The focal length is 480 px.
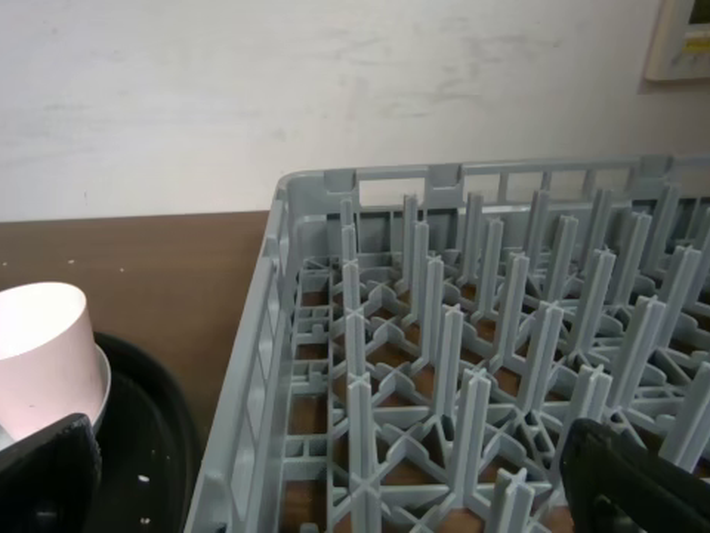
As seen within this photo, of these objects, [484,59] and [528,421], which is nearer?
[528,421]

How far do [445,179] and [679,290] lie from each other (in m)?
0.204

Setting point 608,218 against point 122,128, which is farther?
point 122,128

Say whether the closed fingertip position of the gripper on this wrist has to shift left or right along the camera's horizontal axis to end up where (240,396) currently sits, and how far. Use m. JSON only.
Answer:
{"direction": "left", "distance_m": 0.043}

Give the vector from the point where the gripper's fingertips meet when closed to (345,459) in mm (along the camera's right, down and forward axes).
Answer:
(1, 77, 182)

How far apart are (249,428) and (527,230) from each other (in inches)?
12.61

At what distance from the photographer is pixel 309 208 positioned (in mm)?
457

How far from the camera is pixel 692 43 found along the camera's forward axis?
0.542 meters

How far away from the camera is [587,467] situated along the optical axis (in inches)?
3.47

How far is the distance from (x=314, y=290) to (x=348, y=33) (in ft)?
0.972

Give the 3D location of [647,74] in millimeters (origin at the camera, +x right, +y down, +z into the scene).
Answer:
(331, -218, 565)

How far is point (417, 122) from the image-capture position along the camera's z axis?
1.915ft

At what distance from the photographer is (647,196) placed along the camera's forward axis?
1.505ft

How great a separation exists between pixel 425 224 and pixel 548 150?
1.093 ft

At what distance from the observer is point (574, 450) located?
0.305 feet

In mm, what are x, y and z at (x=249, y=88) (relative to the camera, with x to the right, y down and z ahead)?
(-125, -210, 556)

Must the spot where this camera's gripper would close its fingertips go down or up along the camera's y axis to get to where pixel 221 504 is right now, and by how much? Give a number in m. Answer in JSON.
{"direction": "down", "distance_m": 0.051}

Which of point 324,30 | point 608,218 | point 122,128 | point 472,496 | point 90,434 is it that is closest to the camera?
point 90,434

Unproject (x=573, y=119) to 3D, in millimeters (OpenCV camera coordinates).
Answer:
(259, -176, 589)

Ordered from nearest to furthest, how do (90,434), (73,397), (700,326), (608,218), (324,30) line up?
(90,434), (73,397), (700,326), (608,218), (324,30)

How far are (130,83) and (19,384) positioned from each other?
0.414 meters

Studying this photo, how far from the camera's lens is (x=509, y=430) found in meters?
0.289

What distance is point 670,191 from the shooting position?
437 mm

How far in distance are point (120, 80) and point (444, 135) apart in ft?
1.287

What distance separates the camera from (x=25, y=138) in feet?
1.884

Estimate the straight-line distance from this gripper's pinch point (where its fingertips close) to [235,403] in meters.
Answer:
0.115

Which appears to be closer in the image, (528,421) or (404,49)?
(528,421)
